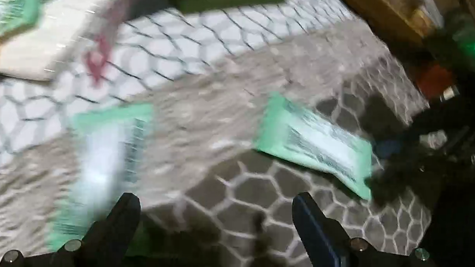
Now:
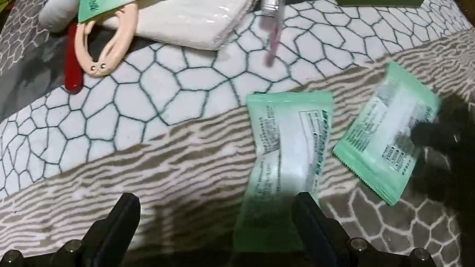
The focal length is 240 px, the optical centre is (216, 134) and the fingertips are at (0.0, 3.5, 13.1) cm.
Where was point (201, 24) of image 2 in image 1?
[40, 56]
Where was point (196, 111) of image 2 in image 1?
[33, 139]
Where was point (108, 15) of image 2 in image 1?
out of view
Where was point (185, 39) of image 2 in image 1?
[27, 72]
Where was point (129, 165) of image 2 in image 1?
out of view
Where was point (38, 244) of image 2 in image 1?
out of view
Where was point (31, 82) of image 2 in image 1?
out of view
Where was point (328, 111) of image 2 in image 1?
[145, 121]
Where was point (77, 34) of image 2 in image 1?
out of view
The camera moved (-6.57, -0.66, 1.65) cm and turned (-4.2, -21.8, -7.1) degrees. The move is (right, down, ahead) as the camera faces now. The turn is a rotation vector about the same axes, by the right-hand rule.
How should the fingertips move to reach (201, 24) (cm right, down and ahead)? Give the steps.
In image 1: (40, 56)
Lens distortion: too large to triangulate
Estimated depth ≈ 18.9 cm
Right of the camera ≈ -1.3 cm
Down from the camera ≈ -9.3 cm
Offset = (right, down, depth) − fingertips = (-1.3, -9.3, 18.9) − (0.0, 3.5, 13.1) = (-1.3, -12.8, 5.8) cm
If I closed now, would that point be between the fingertips? no
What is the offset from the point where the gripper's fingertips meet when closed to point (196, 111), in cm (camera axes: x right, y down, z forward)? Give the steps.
In image 1: (33, 139)
Lens distortion: too large to triangulate
Estimated depth ≈ 18.1 cm
Right of the camera = (x − centre x) × depth / focal length = (196 − 216) × 18.1 / 240 = -1.5 cm
Down from the camera = (y − centre y) × depth / focal length = (111 − 134) × 18.1 / 240 = -1.7 cm
Offset = (right, down, depth) − fingertips = (-1.5, -1.7, 18.1) − (0.0, 3.5, 13.1) = (-1.5, -5.2, 5.0) cm
If I closed now, would that point be between the fingertips? no
